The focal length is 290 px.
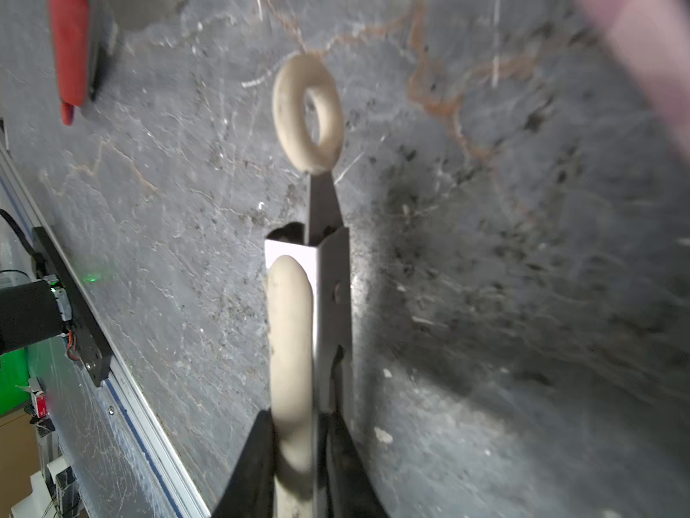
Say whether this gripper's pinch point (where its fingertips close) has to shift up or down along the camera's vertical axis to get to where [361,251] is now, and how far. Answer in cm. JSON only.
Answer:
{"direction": "up", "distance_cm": 5.3}

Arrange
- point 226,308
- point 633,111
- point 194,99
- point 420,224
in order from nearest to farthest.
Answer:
point 633,111 < point 420,224 < point 194,99 < point 226,308

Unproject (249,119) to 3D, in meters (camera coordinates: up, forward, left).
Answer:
(0.057, 0.122, 0.042)

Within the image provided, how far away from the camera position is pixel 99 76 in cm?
17.6

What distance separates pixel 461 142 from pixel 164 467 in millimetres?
350

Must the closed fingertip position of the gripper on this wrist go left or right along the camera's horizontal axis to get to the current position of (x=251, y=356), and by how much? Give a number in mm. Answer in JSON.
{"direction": "left", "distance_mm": 40}

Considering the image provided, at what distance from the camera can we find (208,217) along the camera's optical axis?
15.0 cm

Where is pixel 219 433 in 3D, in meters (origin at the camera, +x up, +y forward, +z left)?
(-0.113, 0.192, 0.088)

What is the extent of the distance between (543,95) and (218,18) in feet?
0.411

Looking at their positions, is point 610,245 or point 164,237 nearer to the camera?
point 610,245

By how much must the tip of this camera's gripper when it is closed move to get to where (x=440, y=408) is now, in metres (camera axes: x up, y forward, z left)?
(0.002, 0.013, -0.045)

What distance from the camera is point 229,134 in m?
0.130

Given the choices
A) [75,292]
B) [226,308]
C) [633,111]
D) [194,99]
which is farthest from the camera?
[75,292]

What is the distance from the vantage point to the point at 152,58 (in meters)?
0.146

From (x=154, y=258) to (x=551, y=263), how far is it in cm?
21.6

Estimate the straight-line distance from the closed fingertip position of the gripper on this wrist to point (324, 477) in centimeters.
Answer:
1.8

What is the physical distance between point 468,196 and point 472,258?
17 mm

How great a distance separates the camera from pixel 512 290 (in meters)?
0.090

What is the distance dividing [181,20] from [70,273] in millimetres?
312

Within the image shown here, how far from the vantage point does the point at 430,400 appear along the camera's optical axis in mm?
109

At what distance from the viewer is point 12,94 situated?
278 millimetres

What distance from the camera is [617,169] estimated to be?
0.075m

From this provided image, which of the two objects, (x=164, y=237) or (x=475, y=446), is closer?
(x=475, y=446)

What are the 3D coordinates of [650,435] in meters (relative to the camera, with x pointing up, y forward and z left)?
(-0.040, 0.083, -0.074)

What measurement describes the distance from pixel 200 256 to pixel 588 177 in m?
0.166

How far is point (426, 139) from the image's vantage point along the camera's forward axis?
0.300 ft

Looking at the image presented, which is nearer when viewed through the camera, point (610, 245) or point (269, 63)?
point (610, 245)
